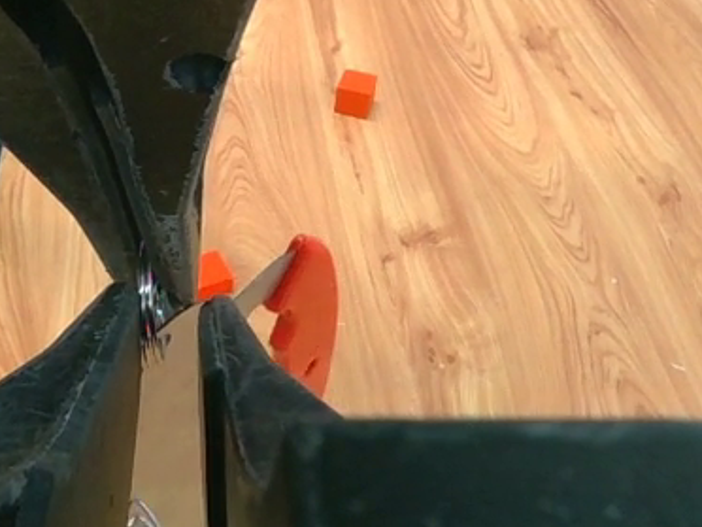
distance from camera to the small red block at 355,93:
60.4 centimetres
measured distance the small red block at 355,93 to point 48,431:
54.4 centimetres
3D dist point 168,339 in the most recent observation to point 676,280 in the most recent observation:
45.9 centimetres
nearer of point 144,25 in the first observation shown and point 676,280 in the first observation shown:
Point 144,25 in the first observation shown
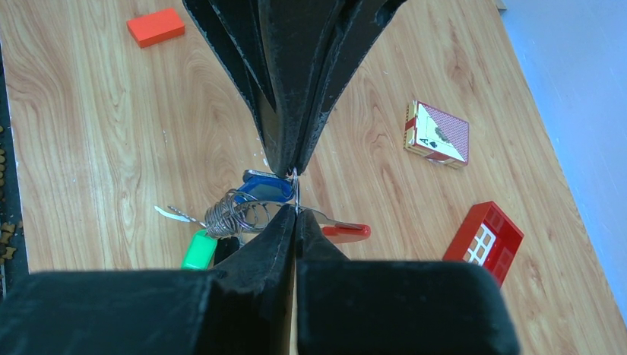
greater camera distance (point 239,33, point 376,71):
Point 376,71
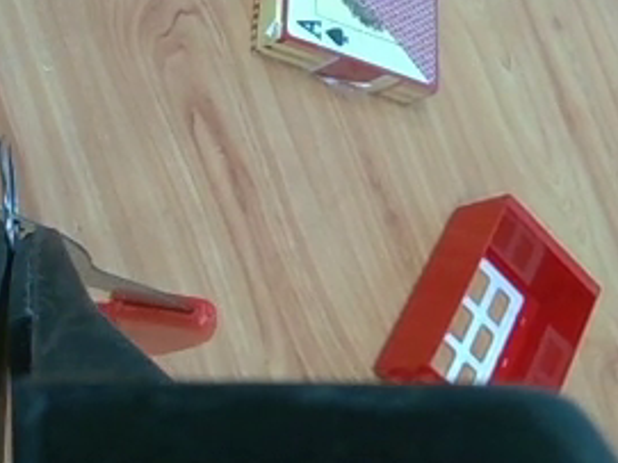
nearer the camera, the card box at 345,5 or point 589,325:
The card box at 345,5
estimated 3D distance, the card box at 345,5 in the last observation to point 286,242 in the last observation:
11.1 centimetres
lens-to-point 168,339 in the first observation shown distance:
15.6 centimetres
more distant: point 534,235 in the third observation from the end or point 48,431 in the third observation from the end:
Point 534,235 in the third observation from the end
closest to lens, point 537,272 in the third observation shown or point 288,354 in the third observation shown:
Point 288,354 in the third observation shown
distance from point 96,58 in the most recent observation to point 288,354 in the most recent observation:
14.5 centimetres
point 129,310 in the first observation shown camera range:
13.3 centimetres
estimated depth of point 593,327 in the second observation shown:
47.5 centimetres
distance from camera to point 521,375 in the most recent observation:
49.5 centimetres
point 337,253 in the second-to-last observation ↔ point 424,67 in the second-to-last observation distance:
45.7 centimetres
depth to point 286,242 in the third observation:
43.0 centimetres
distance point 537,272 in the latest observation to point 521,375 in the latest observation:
4.8 centimetres
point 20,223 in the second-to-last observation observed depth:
26.6 centimetres
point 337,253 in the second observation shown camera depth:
9.0 centimetres
